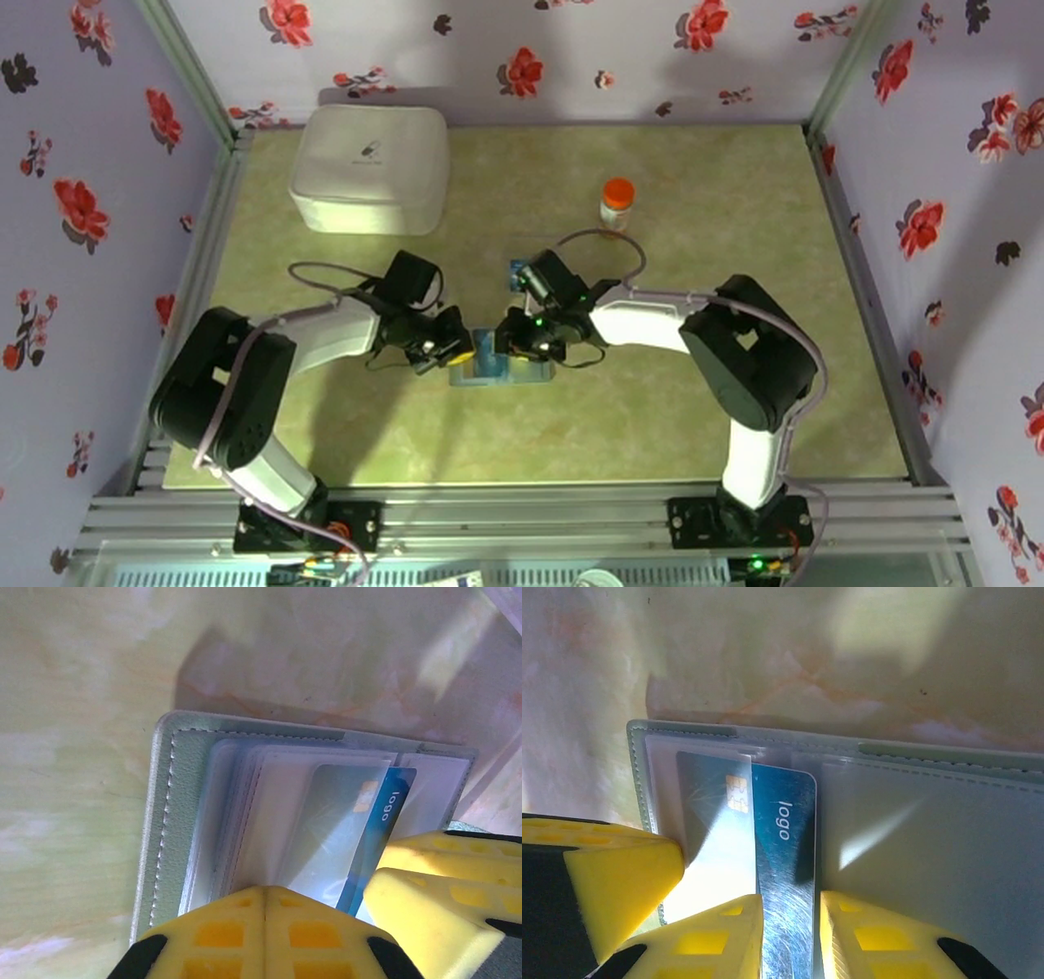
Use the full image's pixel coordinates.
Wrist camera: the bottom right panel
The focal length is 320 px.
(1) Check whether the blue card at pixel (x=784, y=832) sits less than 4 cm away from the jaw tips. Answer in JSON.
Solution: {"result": true}
